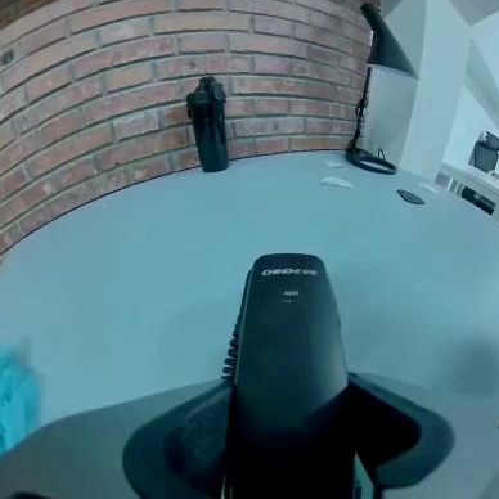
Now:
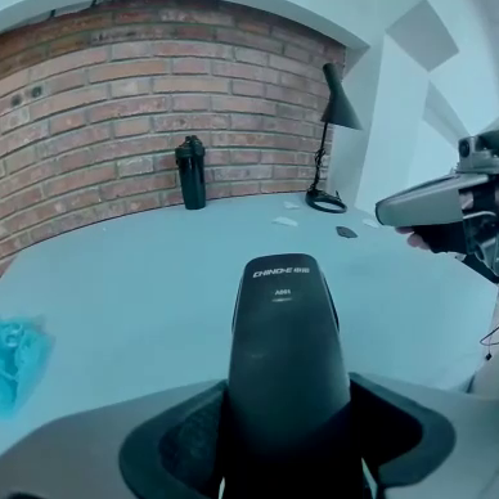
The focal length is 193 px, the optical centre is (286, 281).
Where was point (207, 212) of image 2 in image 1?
[229, 176]
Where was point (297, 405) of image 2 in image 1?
on the gripper
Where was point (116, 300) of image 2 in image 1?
[121, 309]
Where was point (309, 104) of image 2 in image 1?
[344, 49]
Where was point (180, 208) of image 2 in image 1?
[196, 173]
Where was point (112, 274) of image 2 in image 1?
[113, 266]
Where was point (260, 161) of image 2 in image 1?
[290, 112]
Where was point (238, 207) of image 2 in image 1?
[270, 167]
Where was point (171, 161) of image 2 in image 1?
[182, 114]
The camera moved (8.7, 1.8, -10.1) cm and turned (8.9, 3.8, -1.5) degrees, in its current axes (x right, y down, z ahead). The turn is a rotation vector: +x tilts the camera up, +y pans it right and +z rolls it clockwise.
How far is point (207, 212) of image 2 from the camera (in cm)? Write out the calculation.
Match in image 1: (229, 176)
Lens distortion: too large to triangulate
Depth by eye ≈ 52.9 cm
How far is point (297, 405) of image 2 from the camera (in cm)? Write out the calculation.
Match in image 1: it moves with the camera, so can't triangulate
Depth by eye ≈ 8.3 cm
